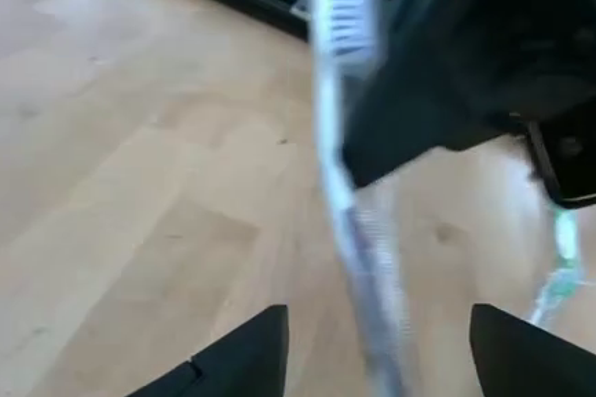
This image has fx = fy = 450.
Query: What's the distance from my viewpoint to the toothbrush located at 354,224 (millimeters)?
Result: 110 mm.
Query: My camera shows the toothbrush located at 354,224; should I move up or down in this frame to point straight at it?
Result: Up.
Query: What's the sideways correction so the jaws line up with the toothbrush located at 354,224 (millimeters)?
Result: 6 mm left.
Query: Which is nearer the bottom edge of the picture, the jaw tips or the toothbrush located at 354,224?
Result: The jaw tips.
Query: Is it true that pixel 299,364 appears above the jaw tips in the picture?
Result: No.
